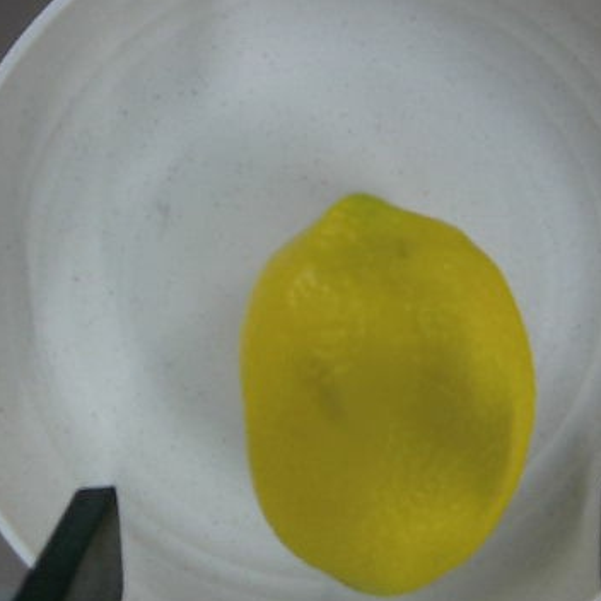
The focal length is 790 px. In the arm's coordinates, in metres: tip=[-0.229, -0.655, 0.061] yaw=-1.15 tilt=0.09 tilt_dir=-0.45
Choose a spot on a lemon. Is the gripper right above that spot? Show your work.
Lemon: pixel (388, 395)
Where the gripper would land: (355, 501)
Gap right in the picture: about 0.004 m
Gap up in the picture: about 0.024 m
Picture right, in the arm's axes = (cos(yaw), sin(yaw)) = (cos(-1.15), sin(-1.15)) = (0.408, -0.913)
Picture up, in the arm's axes = (-sin(yaw), cos(yaw)) = (0.913, 0.408)
Move = gap right * picture right + gap up * picture up = 0.004 * (0.408, -0.913) + 0.024 * (0.913, 0.408) = (0.024, 0.006) m
Goal = tip + move = (-0.229, -0.655) + (0.024, 0.006) = (-0.205, -0.649) m
Length of the move = sqrt(0.024^2 + 0.006^2) = 0.025 m
Lined up (within 0.02 m)? 0.025 >= 0.02, so no
